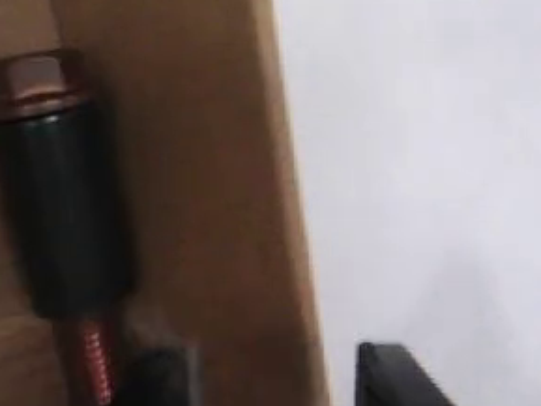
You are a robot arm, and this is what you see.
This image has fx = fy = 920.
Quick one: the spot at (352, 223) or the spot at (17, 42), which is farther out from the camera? the spot at (352, 223)
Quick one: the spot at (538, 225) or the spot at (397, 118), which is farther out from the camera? the spot at (538, 225)
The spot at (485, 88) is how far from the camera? 25.6 centimeters
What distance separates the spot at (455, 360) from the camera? 25.1 centimeters
